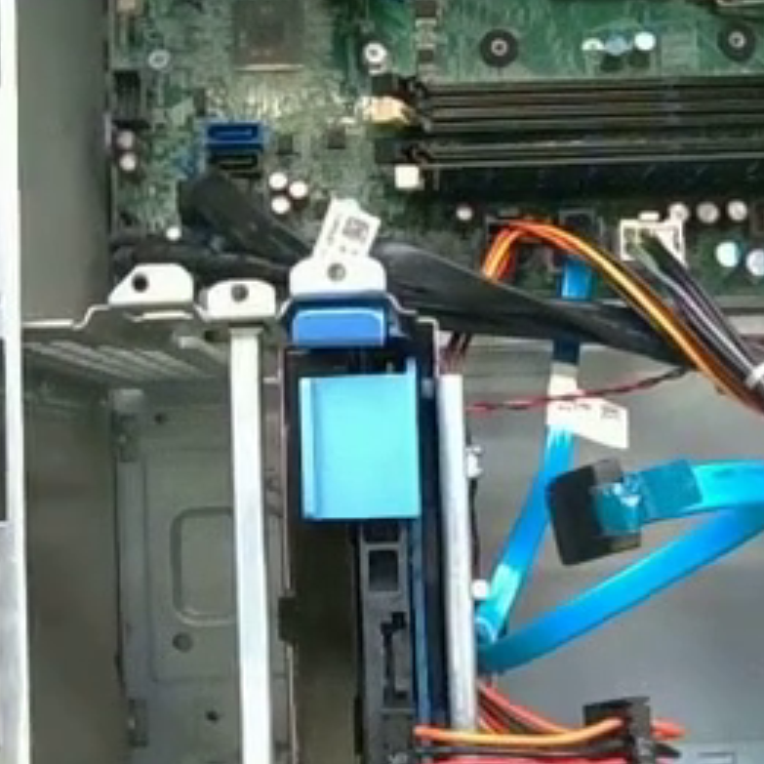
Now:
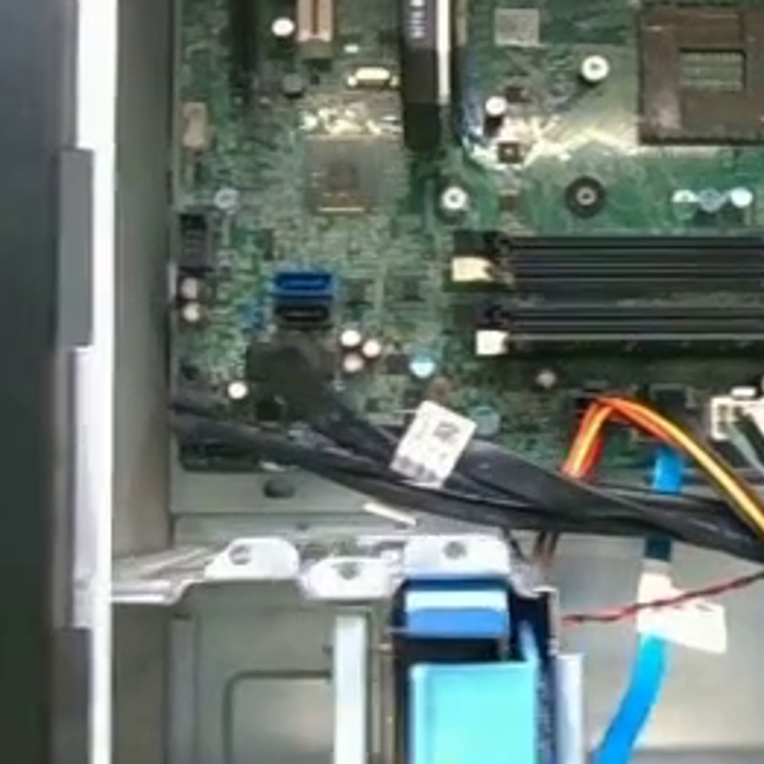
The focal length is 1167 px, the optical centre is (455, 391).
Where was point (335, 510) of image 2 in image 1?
hidden
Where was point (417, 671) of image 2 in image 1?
[304, 383]
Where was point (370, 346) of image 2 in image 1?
[297, 188]
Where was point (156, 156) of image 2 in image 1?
[90, 20]
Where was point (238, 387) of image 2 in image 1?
[174, 231]
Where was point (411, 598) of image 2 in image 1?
[298, 318]
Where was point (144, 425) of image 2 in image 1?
[82, 255]
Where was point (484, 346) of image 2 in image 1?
[402, 180]
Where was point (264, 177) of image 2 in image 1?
[195, 39]
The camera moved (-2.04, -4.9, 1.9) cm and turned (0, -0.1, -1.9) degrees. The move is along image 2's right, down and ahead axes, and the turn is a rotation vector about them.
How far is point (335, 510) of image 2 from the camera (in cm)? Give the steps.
Match in image 1: hidden, so can't triangulate
Depth ≈ 34.3 cm
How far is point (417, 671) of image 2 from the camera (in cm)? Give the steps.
Match in image 1: (304, 383)
Lens distortion: small
With the camera's turn undone = (304, 383) rotated by (0, 0.1, 1.9) degrees = (306, 378)
Disparity in y = 378 - 671 = -293 px
Pixels from centre = 378 - 391 = -13 px
Depth = (focal length × move down - pixels from centre × move ahead) / disparity = (1167 × (-4.9) - (-13) × 1.9) / (-293) = (-5718.3 - (-24.7)) / (-293) = -5693.6 / (-293) = 19.4 cm
